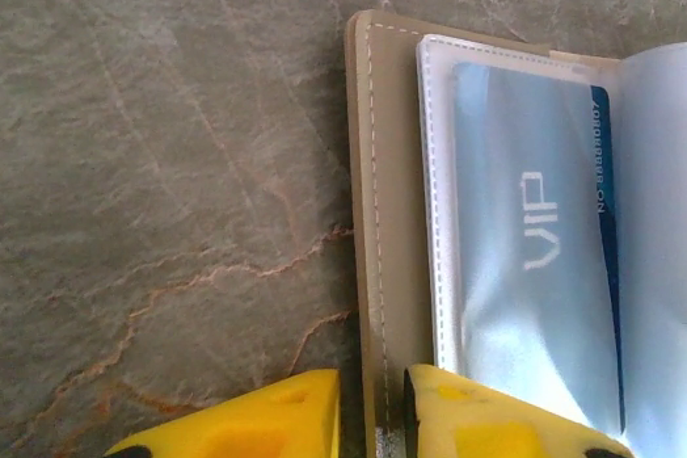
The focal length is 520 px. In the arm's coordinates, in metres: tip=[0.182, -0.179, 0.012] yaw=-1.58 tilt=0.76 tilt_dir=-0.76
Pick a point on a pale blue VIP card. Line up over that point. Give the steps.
Pale blue VIP card: pixel (530, 242)
Going straight down, the gripper lands at: (372, 394)
Offset right in the image ≈ 0.034 m
Offset up in the image ≈ 0.027 m
Image right, in the arm's axes = (cos(yaw), sin(yaw)) = (cos(-1.58), sin(-1.58)) = (-0.009, -1.000)
Image up, in the arm's axes = (-sin(yaw), cos(yaw)) = (1.000, -0.009)
Move = offset right × image right + offset up × image up = 0.034 × (-0.009, -1.000) + 0.027 × (1.000, -0.009) = (0.027, -0.034) m
New position = tip + move = (0.182, -0.179) + (0.027, -0.034) = (0.209, -0.213) m
Length of the move = √(0.027² + (-0.034)²) = 0.043 m
Lined up before the move (within 0.02 m)? 0.043 ≥ 0.02, so no
